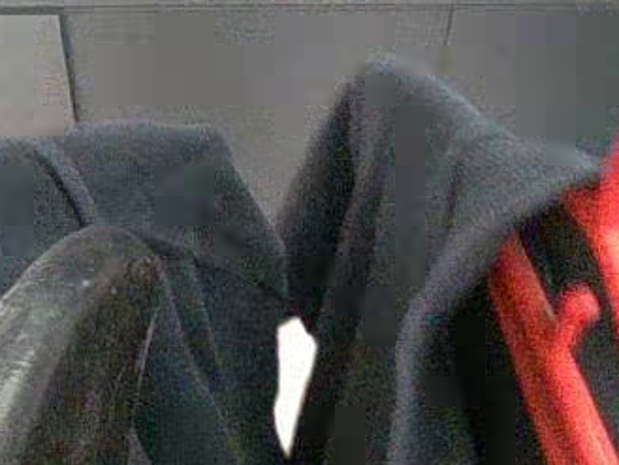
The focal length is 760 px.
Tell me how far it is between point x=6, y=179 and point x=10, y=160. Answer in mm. 5 millimetres
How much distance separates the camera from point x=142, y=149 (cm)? 17.0 centimetres
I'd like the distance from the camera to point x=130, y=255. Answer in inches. 3.4 inches
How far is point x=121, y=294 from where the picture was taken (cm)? 8.1 centimetres
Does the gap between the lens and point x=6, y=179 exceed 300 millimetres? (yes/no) no
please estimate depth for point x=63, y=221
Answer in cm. 12.6 centimetres
